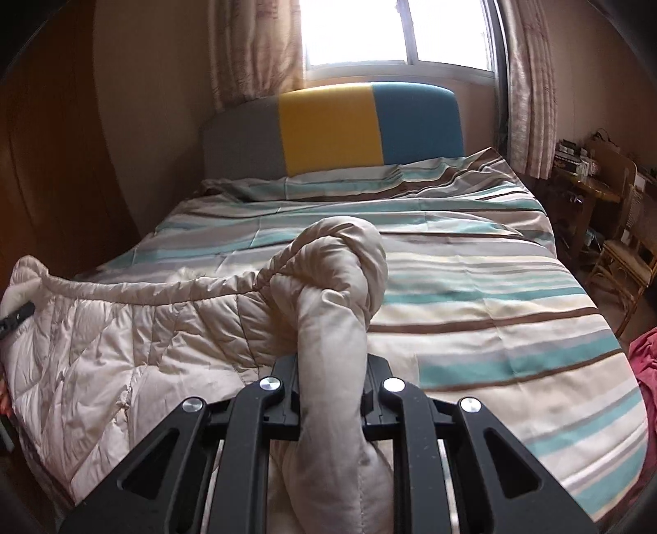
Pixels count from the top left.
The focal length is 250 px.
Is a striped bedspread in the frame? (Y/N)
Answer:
Y
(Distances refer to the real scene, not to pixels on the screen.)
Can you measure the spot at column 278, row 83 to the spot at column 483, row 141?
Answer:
1109 millimeters
